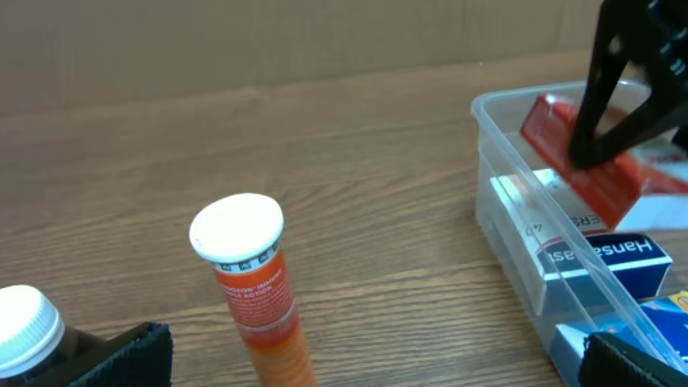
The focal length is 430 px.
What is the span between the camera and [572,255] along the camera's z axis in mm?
210

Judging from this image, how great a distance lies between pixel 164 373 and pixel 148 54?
550 mm

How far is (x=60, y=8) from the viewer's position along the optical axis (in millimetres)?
520

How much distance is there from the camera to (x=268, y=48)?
1.863 feet

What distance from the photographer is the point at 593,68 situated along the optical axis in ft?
0.630

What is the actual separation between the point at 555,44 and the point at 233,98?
461mm

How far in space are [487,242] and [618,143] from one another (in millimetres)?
150

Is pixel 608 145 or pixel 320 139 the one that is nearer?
pixel 608 145

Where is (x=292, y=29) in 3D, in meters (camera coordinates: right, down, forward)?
(-0.065, -0.210, 0.558)

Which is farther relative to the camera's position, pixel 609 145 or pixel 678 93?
pixel 609 145

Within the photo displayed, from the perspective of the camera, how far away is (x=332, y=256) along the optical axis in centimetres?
32.8

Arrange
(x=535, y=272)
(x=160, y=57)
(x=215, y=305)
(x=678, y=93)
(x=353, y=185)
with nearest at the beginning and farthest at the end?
(x=678, y=93)
(x=535, y=272)
(x=215, y=305)
(x=353, y=185)
(x=160, y=57)

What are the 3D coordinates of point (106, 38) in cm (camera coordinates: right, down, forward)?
(-28.9, -18.8, 54.3)

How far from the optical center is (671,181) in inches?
7.44

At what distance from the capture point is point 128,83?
57.6cm

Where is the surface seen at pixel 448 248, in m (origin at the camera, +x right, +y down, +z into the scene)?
(0.080, 0.042, 0.323)

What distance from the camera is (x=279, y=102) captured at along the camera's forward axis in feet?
1.796

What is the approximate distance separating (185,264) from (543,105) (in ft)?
0.911

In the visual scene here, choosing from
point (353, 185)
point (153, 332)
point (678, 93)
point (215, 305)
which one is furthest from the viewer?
point (353, 185)

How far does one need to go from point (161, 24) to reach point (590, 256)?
54.0cm

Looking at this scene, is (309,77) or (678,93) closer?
(678,93)

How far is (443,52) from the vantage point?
59.4 cm

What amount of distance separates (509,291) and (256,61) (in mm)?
441
